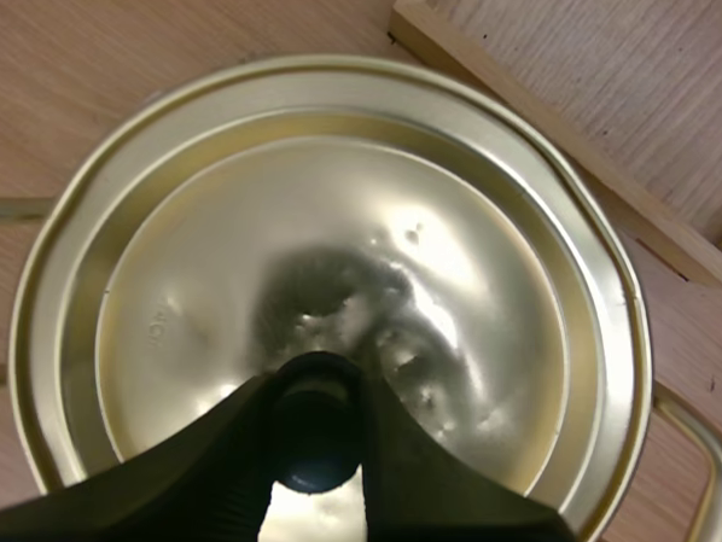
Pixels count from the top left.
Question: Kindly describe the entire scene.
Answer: A shiny, gold-coloured pot with a lid rests on a light wooden surface, with parts of its handles visible at the left and right. Dark gripper fingers extend from the bottom of the view towards the black knob on the lid. A raised wooden edge runs diagonally across the upper right.

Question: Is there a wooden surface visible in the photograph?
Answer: Yes, there is.

Question: How far does the lid seen at (x=456, y=231) lie from the point of view of this shot in meters? Reply in plain English.
Answer: The camera depth at the lid seen at (x=456, y=231) is 0.12 m.

Question: Need the farther of point (x=256, y=355) and point (x=360, y=40) from the camera. Reply in plain English.
Answer: As for point (x=256, y=355) and point (x=360, y=40), the farther away is point (x=360, y=40).

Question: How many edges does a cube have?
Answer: Twelve edges.

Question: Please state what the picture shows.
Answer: The picture shows a round, gold-coloured metal lid with a black knob, seen from above on a pot with side handles.

